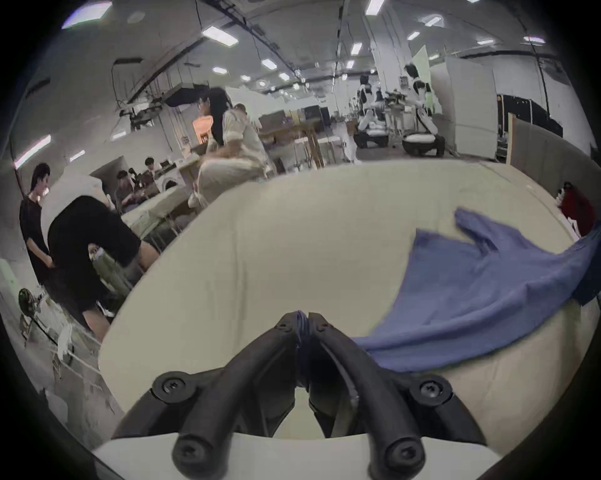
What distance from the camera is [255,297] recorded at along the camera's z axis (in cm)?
33.3

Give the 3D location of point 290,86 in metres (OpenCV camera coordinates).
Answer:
(-0.438, -6.185, 5.384)

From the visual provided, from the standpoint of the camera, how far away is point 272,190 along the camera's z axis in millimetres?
803

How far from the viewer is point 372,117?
277.0 cm

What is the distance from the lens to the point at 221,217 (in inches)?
27.84

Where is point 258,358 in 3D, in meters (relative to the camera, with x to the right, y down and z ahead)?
(-0.019, 0.052, 0.067)

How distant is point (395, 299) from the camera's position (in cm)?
25.9

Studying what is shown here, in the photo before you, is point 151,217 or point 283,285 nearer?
point 283,285

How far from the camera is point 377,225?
0.42 metres

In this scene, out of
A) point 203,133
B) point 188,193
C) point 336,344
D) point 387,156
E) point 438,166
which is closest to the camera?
point 336,344

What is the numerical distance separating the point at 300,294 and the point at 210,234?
45.9 centimetres

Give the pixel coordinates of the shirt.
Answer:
(471, 291)

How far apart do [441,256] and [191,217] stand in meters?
2.28

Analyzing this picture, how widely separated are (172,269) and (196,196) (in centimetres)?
91.2

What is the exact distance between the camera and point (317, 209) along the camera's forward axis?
55.3 centimetres

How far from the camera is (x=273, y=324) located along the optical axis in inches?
10.93

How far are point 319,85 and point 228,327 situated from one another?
803.0 centimetres

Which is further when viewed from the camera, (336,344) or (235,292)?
(235,292)
